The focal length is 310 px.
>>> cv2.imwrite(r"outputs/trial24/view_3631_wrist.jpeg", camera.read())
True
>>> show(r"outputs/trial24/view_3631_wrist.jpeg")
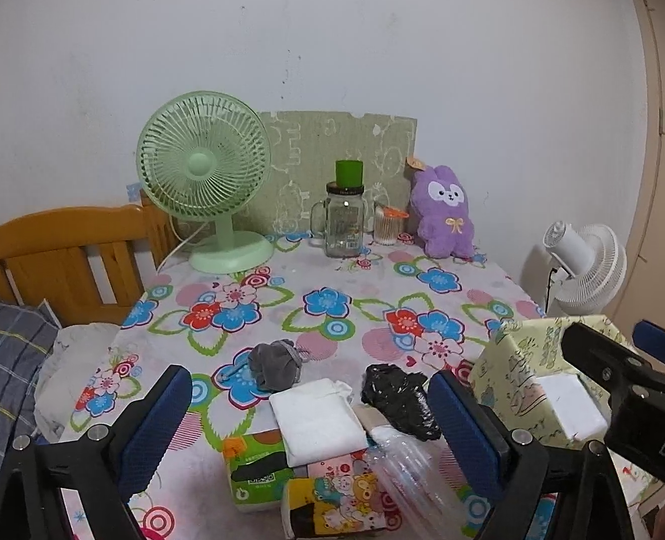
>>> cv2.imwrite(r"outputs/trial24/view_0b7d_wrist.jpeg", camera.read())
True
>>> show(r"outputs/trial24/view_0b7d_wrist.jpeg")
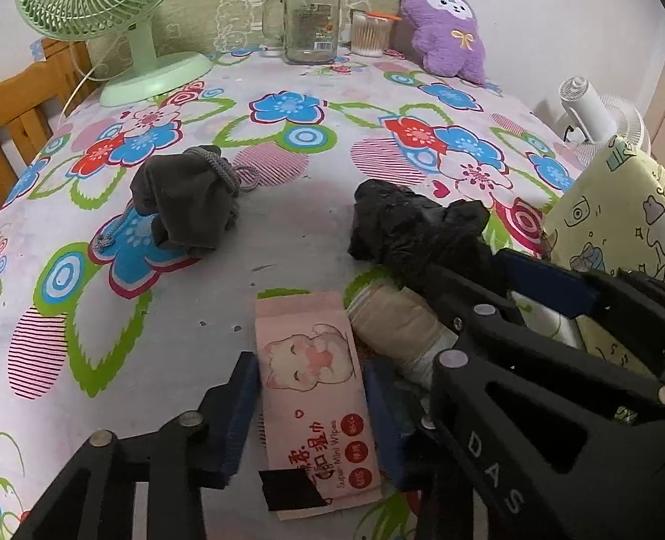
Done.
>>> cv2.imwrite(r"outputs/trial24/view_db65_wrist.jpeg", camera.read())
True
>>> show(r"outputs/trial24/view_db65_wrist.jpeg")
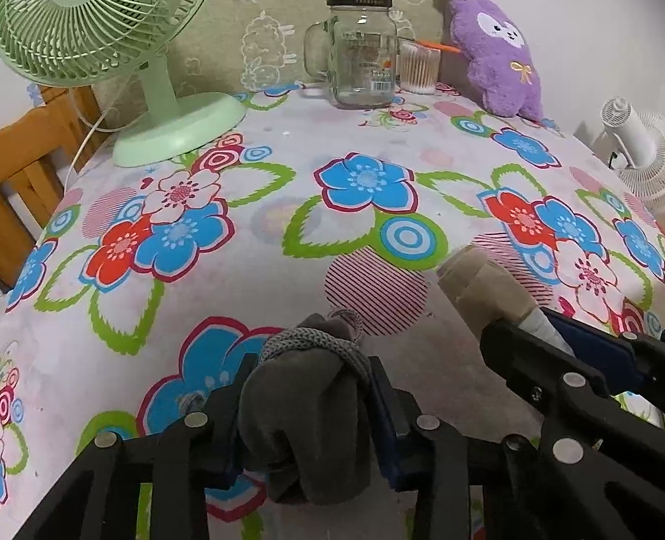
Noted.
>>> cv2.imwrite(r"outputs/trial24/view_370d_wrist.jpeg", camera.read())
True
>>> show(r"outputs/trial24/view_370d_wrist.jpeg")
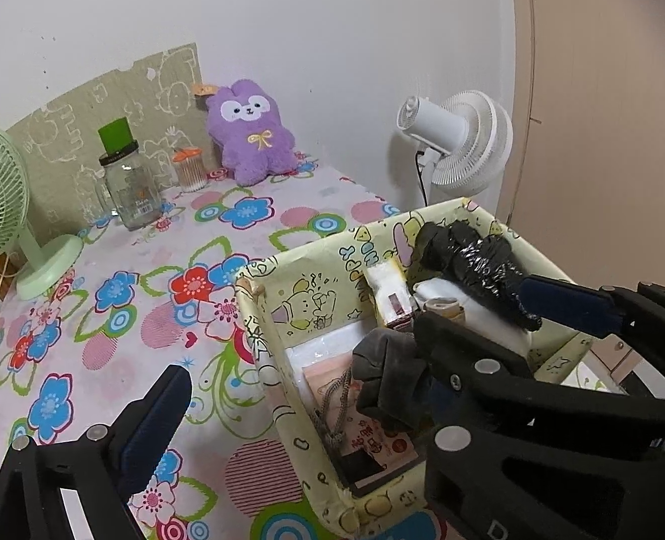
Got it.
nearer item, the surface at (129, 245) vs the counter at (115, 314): counter at (115, 314)
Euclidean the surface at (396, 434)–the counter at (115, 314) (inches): 13.1
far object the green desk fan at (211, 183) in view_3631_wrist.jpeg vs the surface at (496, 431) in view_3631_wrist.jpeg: green desk fan at (211, 183) in view_3631_wrist.jpeg
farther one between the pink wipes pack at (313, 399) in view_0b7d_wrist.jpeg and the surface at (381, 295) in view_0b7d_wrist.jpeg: surface at (381, 295) in view_0b7d_wrist.jpeg
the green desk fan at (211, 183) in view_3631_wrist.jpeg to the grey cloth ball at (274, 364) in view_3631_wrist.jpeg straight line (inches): 11.2
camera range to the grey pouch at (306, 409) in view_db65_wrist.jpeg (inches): 3.1
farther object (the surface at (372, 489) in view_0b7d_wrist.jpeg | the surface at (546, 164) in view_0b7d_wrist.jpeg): surface at (546, 164) in view_0b7d_wrist.jpeg
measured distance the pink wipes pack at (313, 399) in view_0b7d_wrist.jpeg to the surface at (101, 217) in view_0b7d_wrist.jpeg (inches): 7.3
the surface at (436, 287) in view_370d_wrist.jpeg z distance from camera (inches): 7.3
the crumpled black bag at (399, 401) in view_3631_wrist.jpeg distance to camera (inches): 11.1
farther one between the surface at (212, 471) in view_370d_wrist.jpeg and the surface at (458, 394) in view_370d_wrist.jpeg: surface at (212, 471) in view_370d_wrist.jpeg
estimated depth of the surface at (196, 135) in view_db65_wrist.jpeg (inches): 10.9
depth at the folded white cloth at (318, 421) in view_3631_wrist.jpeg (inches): 9.9
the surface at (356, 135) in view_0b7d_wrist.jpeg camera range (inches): 9.4
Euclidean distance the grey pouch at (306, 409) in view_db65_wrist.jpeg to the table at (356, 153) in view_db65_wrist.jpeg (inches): 8.8
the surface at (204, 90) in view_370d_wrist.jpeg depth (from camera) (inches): 18.9
